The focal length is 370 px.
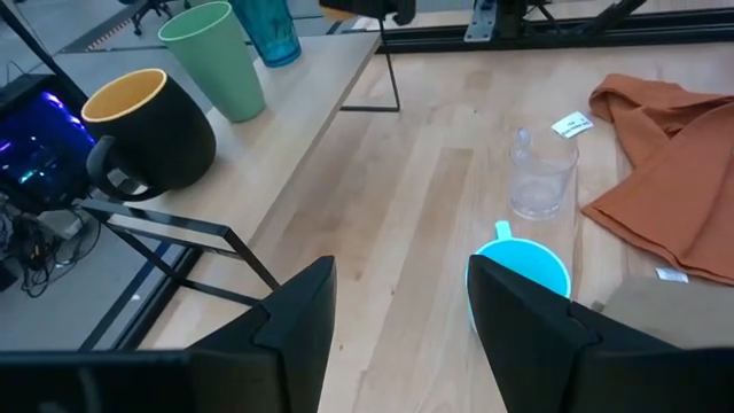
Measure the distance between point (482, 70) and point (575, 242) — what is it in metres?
0.395

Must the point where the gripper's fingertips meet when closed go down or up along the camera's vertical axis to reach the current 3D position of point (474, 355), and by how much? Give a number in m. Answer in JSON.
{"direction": "down", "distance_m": 0.128}

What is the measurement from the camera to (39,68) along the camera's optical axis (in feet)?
8.332

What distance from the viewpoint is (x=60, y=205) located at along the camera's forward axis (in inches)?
77.16

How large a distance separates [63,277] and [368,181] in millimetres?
1972

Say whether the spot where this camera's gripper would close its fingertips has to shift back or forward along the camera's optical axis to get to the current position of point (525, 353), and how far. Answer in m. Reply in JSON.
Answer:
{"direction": "back", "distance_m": 0.034}

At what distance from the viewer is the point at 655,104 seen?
0.499 meters

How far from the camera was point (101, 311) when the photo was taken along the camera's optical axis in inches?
63.30

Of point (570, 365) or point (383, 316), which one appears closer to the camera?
point (570, 365)

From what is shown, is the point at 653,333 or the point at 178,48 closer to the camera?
the point at 653,333

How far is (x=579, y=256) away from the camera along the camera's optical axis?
0.416 meters

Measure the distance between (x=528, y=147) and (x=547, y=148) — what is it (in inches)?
1.05

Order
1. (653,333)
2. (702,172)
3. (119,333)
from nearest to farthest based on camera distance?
1. (653,333)
2. (702,172)
3. (119,333)

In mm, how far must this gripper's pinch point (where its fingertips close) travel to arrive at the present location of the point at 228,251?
268

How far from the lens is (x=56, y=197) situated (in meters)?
1.955

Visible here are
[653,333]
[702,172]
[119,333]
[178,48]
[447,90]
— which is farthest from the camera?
[447,90]

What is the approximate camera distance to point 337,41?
56.3 cm

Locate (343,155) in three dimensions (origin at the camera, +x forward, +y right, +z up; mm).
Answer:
(619, -44, 92)

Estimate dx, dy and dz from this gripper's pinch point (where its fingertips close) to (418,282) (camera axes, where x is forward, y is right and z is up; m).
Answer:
(0.331, 0.047, -0.066)

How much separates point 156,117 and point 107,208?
11.9cm

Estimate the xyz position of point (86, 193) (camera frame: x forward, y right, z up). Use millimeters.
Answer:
(2045, -1578, 96)

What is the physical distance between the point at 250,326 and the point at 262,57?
1.848 ft

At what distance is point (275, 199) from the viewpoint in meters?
0.372

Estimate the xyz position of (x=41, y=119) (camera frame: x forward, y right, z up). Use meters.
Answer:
(1.880, -1.680, 0.465)

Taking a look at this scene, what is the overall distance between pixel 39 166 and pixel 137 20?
3192 millimetres

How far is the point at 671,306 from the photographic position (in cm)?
35.3
